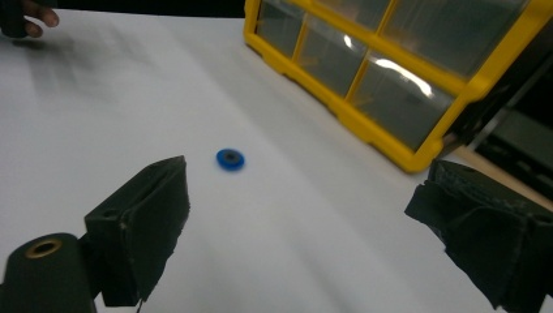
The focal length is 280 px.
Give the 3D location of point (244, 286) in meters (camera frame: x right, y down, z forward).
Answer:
(-0.022, 0.094, 0.203)

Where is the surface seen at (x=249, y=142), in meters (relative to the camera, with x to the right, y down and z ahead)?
(-0.030, -0.015, 0.326)

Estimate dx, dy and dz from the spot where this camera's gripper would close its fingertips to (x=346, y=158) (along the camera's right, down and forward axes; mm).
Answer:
(77, -3, 236)

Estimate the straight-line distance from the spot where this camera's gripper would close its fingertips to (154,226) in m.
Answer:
0.058

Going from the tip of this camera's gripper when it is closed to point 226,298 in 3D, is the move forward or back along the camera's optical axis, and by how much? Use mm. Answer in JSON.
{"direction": "forward", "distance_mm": 81}

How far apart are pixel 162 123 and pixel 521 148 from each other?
1.673 metres

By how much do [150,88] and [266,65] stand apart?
20.8 cm

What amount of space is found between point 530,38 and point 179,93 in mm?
362

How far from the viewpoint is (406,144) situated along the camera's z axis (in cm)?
35.1

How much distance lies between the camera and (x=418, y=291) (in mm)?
233

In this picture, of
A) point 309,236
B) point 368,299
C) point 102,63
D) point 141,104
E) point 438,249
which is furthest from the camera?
point 102,63

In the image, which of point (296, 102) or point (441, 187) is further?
point (296, 102)

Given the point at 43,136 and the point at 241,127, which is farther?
the point at 241,127

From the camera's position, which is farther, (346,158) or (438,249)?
(346,158)

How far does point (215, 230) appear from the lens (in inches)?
9.10

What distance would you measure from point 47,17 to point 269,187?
0.333 meters

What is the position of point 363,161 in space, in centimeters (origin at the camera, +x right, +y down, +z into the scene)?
(10.9, 0.6, 35.2)

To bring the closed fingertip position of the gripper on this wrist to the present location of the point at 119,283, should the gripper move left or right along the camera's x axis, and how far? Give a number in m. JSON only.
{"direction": "left", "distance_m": 0.045}

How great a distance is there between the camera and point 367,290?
0.222 m

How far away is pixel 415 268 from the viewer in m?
0.250

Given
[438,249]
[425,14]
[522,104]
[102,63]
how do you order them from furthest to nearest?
1. [522,104]
2. [102,63]
3. [425,14]
4. [438,249]

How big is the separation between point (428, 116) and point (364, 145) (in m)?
0.087

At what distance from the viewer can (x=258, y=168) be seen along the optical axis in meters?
0.296

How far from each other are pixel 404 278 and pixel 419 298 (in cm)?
1.7

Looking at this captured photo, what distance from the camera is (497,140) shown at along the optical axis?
4.650 ft

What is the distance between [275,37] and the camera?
486mm

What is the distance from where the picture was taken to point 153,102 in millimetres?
339
